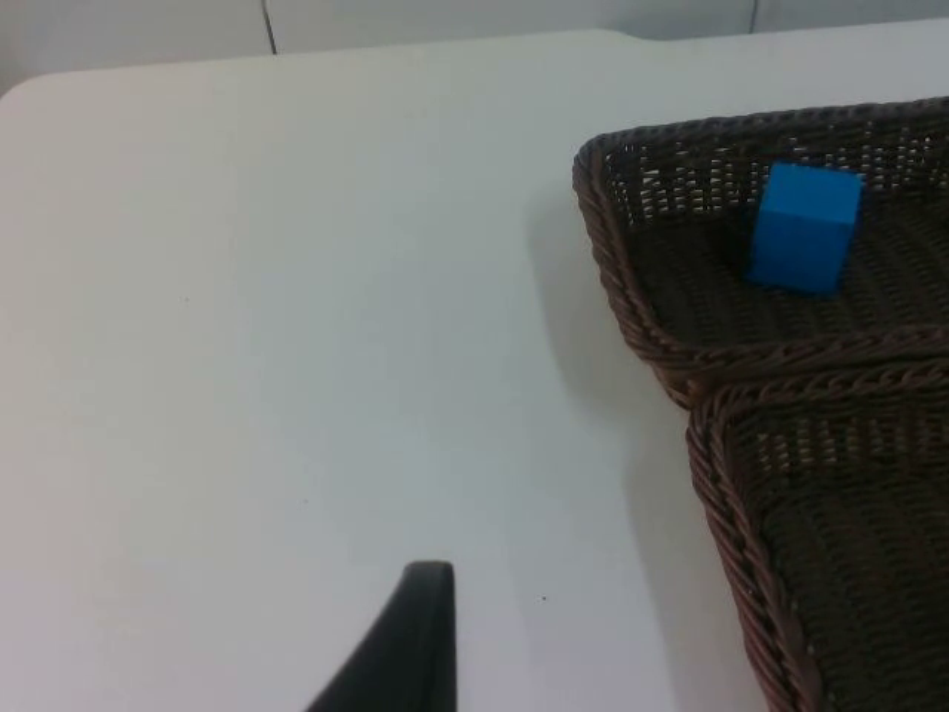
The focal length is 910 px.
Width of the blue cube greater than 3.9 cm? Reply YES or NO.

YES

